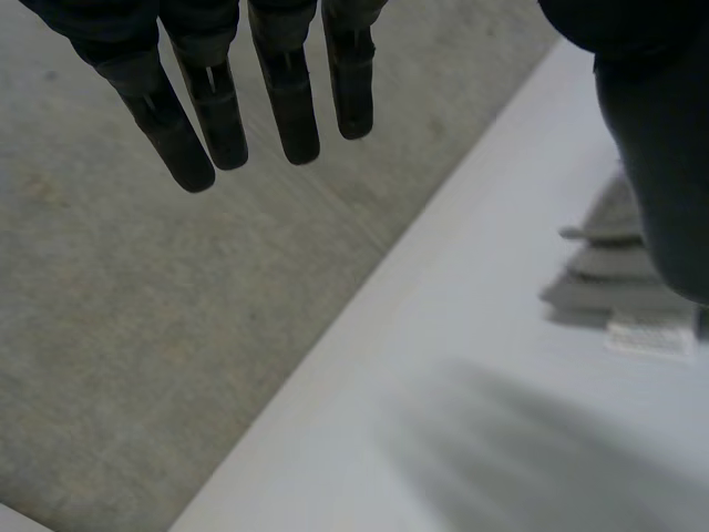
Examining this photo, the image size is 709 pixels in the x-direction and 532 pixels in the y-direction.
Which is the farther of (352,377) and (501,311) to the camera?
(352,377)

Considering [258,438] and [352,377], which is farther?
[258,438]

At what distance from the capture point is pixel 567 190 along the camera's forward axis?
414mm

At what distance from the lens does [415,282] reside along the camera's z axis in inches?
21.18

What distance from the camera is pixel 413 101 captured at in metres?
0.69

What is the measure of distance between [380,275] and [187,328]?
0.923ft

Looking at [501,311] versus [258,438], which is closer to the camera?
[501,311]

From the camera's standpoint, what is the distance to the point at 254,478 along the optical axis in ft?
1.66

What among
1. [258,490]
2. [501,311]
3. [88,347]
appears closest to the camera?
[501,311]

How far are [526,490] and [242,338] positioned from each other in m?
0.45

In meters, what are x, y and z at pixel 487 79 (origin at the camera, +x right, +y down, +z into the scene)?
(0.226, -0.326, 0.740)

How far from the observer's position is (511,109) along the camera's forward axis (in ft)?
2.36

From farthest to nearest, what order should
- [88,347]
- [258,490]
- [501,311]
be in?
[88,347]
[258,490]
[501,311]

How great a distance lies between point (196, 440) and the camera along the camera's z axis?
23.72 inches

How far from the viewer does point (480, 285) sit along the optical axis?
1.389ft

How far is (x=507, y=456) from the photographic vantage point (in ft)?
0.91

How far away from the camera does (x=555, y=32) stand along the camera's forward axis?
783 mm

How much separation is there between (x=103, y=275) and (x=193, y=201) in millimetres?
149

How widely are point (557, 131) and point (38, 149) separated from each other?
0.63 metres

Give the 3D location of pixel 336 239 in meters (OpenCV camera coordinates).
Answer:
(-0.029, -0.045, 0.660)

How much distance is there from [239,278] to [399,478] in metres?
0.38

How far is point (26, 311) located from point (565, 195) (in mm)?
629

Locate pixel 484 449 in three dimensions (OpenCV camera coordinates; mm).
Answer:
(87, 121, 292)
